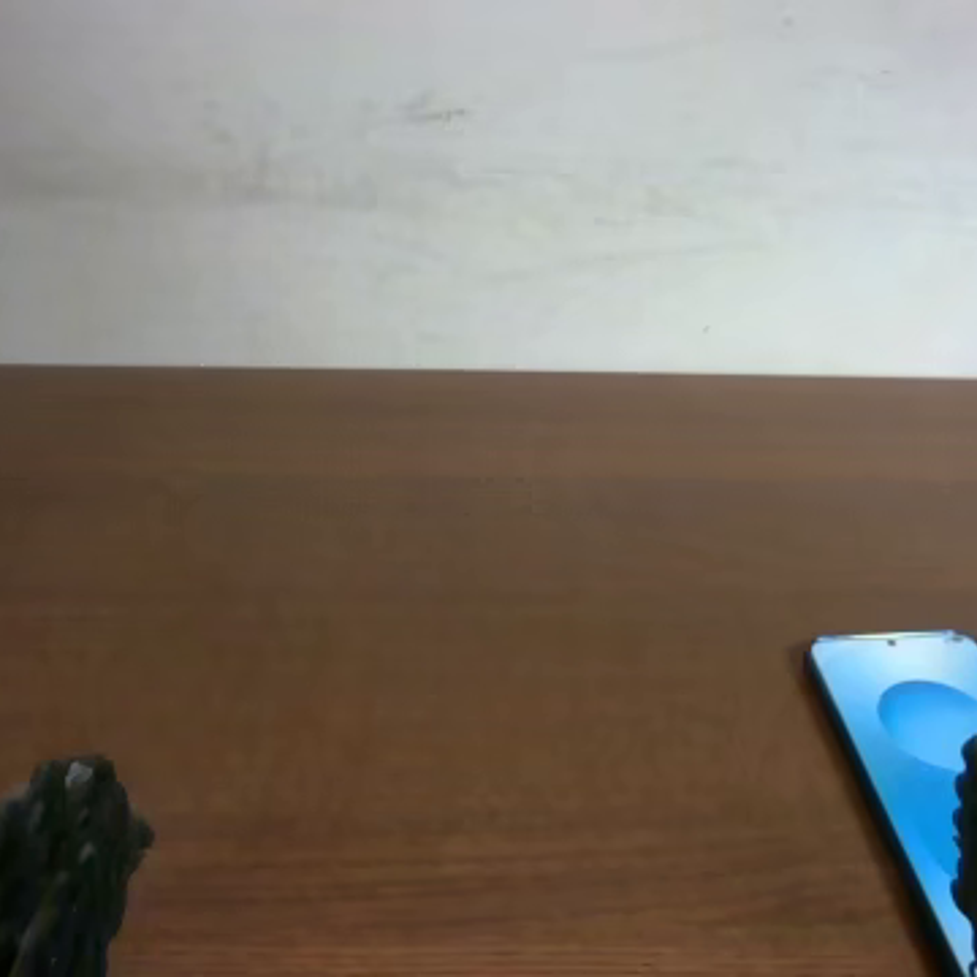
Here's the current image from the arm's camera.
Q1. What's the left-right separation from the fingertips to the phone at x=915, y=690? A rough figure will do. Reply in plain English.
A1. The sideways correction needed to align the end effector with the phone at x=915, y=690 is 14 cm right.

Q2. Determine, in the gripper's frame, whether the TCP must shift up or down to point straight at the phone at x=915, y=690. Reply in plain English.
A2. In gripper coordinates, pointing straight at the phone at x=915, y=690 requires the gripper to move down.

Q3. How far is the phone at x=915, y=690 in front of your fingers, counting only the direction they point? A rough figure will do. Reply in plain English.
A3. Measured along the approach axis, the fingertips are short of the phone at x=915, y=690 by 20 cm.

